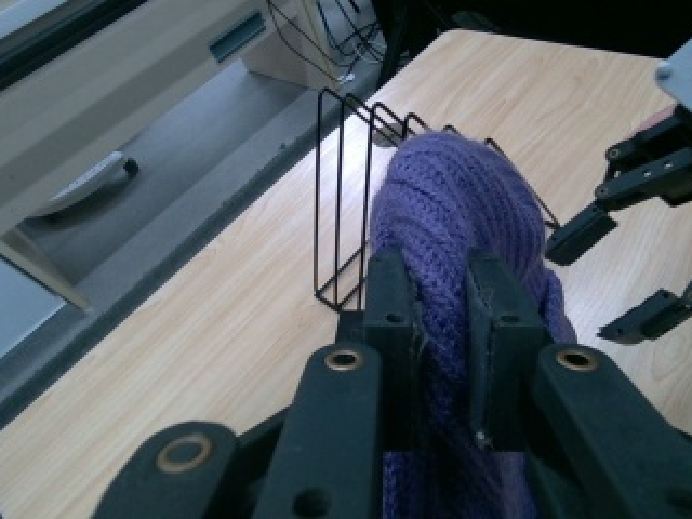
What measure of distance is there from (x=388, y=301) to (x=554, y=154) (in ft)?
1.574

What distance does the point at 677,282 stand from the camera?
365mm

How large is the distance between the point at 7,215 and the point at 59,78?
0.371 m

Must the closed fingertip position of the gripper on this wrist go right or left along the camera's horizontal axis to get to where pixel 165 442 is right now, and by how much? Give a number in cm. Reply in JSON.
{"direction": "left", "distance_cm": 4.2}

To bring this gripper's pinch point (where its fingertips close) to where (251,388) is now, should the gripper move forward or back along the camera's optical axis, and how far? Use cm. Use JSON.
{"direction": "forward", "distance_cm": 32.1}

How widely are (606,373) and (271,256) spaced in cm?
48.1

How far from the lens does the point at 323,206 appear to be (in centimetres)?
55.5

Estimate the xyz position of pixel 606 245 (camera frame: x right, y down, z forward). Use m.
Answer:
(0.236, -0.013, 0.406)

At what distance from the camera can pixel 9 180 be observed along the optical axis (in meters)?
1.237

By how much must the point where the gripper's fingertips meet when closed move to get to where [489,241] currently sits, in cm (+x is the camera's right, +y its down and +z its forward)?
(1.8, -1.2, 0.6)

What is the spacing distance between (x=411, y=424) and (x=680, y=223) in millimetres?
432

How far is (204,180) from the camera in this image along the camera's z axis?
170.9 centimetres

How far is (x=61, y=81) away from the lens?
47.99 inches

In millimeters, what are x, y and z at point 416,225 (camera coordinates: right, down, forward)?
(17, -8, 110)

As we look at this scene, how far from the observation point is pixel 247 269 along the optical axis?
0.528 metres

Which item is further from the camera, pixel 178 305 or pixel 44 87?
pixel 44 87

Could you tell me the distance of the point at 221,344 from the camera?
1.558 ft

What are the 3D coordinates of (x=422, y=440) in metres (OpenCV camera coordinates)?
(0.015, 0.035, 0.089)

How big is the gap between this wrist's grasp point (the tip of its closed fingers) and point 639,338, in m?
0.171

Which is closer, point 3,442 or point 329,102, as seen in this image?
point 3,442

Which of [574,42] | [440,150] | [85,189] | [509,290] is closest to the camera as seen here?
[509,290]

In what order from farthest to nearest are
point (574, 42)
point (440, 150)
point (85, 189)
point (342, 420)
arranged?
point (85, 189)
point (574, 42)
point (440, 150)
point (342, 420)

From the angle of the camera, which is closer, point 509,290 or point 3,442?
point 509,290

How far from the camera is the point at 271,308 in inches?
19.03

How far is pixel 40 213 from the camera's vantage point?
5.693ft

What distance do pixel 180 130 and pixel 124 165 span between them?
0.264 metres

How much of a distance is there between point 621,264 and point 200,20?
54.68 inches
